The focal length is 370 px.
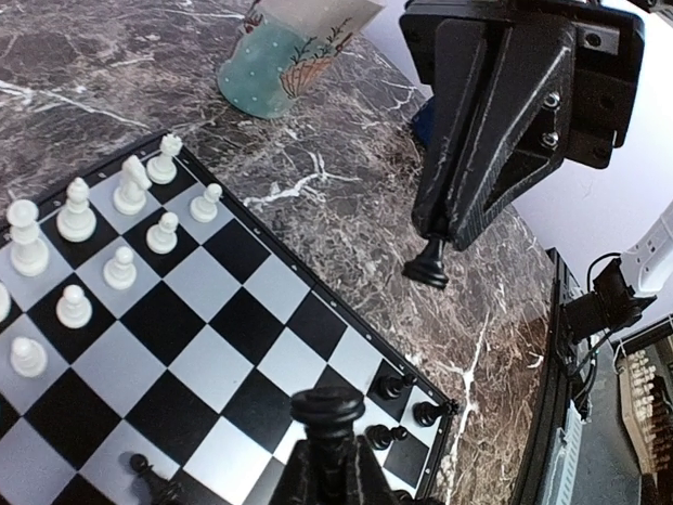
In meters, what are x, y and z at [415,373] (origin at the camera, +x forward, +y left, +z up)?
(0.243, -0.055, -0.083)

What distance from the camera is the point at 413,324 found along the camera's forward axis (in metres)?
0.291

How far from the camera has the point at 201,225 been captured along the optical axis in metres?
0.199

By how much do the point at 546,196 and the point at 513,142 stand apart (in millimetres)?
633

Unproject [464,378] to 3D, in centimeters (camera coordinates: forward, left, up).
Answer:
(29.8, -11.2, -10.9)

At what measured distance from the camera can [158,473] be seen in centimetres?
12.4

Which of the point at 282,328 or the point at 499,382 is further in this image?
the point at 499,382

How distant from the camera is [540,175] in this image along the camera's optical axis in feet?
0.442

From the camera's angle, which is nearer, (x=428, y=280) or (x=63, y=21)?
(x=428, y=280)

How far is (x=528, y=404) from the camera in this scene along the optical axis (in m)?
0.342

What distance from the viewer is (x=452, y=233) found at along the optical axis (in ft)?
0.362

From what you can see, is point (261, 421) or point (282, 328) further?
point (282, 328)

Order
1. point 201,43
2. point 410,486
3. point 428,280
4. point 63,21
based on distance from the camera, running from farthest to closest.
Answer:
point 201,43, point 63,21, point 410,486, point 428,280

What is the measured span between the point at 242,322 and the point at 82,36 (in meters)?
0.277

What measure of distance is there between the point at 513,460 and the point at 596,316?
0.281 m

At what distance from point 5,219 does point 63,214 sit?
0.033 m

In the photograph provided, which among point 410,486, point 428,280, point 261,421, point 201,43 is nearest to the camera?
point 428,280

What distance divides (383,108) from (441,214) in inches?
15.71

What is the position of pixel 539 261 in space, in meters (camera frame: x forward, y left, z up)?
(0.562, -0.340, -0.015)

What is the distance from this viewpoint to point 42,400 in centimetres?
10.9

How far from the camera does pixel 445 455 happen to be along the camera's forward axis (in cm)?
24.4

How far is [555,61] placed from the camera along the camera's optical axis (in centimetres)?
9.4

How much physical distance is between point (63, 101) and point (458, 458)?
391 mm
